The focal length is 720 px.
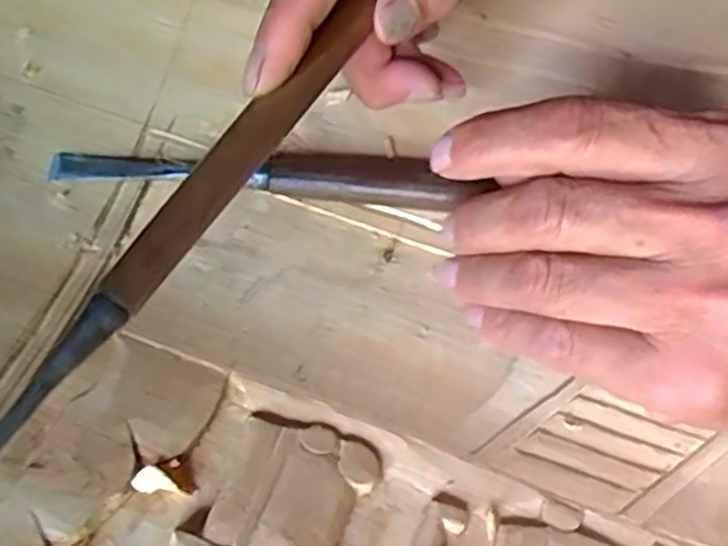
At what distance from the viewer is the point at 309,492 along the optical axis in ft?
0.782

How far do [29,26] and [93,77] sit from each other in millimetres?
44

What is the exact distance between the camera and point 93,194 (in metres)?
0.300

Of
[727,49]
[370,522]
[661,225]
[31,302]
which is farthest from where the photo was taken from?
[727,49]

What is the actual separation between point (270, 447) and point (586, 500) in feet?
0.356

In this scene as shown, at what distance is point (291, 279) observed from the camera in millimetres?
287

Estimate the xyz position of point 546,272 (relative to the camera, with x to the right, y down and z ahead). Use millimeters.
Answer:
(54, 0, 212)

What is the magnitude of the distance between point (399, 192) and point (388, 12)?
0.081 m

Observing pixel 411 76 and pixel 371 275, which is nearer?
pixel 411 76

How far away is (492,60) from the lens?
0.312 metres

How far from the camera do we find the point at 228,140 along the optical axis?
20.8 cm

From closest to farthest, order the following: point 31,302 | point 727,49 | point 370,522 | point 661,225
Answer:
point 661,225, point 370,522, point 31,302, point 727,49

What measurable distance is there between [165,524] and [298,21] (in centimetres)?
16.3

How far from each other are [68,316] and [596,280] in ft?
0.623

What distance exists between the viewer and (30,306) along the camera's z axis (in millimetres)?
272

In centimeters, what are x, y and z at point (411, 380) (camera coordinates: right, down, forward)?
(1.7, 3.9, 26.4)

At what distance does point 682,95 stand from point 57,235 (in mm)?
265

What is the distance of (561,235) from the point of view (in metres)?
0.207

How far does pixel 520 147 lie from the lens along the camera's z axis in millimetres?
208

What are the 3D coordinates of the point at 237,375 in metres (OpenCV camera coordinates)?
(-0.046, 0.037, 0.263)

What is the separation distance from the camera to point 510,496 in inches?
9.64

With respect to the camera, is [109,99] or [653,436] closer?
[653,436]

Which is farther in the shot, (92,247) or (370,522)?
(92,247)
